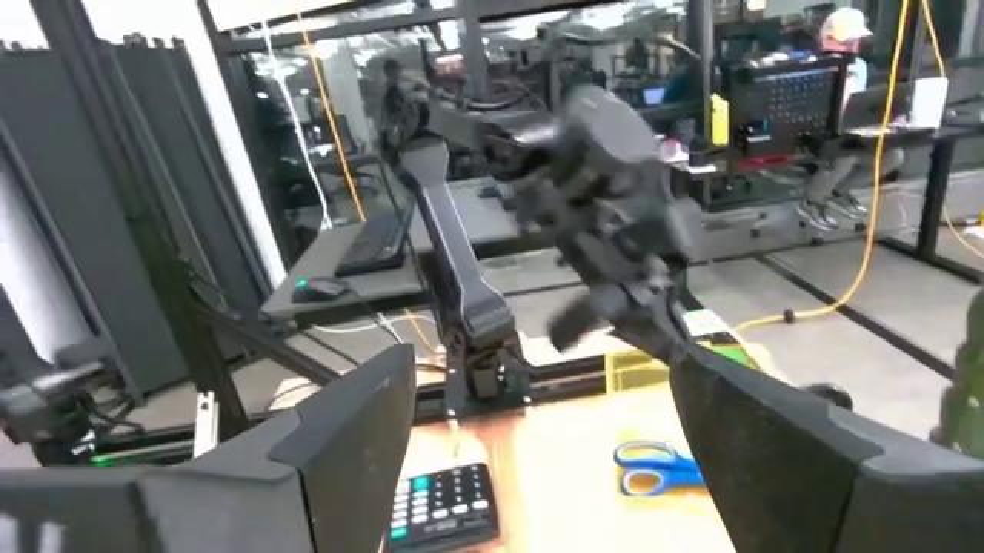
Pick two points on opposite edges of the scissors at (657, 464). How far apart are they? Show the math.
Physical size ≈ 5.6 cm
Endpoints: (653, 442), (663, 491)
Apparent size = √((663 - 653)² + (491 - 442)²) = 50 px
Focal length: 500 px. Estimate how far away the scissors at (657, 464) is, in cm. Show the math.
Distance from the camera = focal length · physical size / apparent size = 500 · 5.6 / 50 = 56.0 cm
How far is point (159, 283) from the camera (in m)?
0.59
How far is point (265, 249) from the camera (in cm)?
333.3
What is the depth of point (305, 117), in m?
3.46
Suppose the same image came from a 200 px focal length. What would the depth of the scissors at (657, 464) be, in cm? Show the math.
Distance from the camera = focal length · physical size / apparent size = 200 · 5.6 / 50 = 22.4 cm
